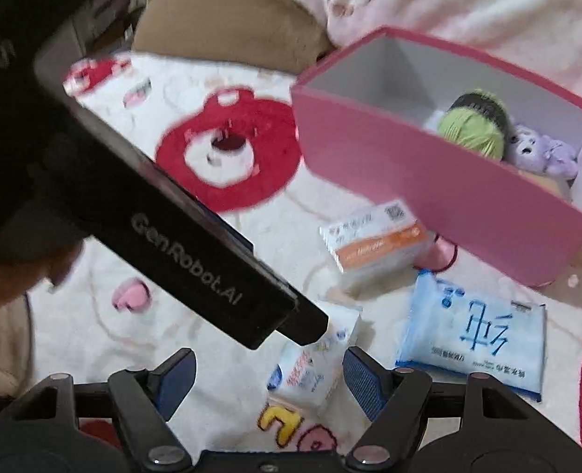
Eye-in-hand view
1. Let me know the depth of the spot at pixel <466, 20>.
32.9 centimetres
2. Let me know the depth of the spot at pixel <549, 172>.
30.0 centimetres
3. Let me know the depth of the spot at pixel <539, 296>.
24.8 centimetres
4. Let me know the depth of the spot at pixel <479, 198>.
25.0 centimetres
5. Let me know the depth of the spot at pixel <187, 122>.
47.5 centimetres
